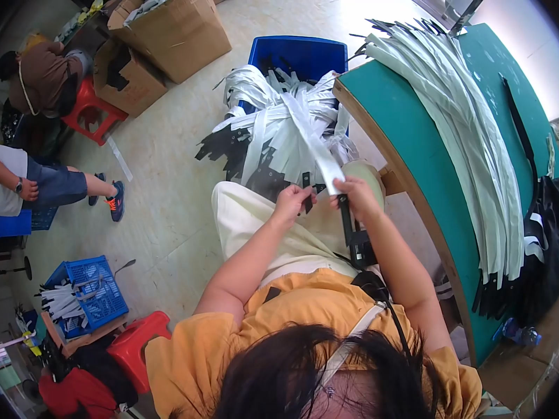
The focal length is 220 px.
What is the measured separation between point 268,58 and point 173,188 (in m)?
0.885

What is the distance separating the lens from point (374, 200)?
14.26 inches

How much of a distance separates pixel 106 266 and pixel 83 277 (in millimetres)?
249

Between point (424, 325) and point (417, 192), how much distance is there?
26.4 centimetres

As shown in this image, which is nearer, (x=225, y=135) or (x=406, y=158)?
(x=406, y=158)

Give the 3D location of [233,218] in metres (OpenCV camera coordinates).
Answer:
(-0.119, 0.024, 0.541)

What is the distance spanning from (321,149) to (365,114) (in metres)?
0.135

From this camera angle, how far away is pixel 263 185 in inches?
26.60

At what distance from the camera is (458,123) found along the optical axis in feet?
1.099

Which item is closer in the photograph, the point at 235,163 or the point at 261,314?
the point at 261,314

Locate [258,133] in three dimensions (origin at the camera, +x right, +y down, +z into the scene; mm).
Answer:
(-66, -237, 641)

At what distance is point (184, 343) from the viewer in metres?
0.166

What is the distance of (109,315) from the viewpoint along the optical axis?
959 mm

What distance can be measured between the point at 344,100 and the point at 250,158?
34.6 centimetres

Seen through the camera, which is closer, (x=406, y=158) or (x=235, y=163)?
(x=406, y=158)

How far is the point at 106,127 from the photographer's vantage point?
1067mm

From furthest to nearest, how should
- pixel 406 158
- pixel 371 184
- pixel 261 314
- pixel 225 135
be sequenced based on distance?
pixel 225 135
pixel 371 184
pixel 406 158
pixel 261 314

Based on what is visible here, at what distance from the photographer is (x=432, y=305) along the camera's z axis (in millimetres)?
278

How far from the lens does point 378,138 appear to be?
0.402m

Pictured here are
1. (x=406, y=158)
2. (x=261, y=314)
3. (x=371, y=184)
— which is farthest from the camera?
(x=371, y=184)

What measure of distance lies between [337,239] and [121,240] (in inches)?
55.15

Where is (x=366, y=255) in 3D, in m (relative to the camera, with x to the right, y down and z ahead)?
(0.185, 0.096, 0.420)

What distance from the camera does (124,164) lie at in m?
1.156
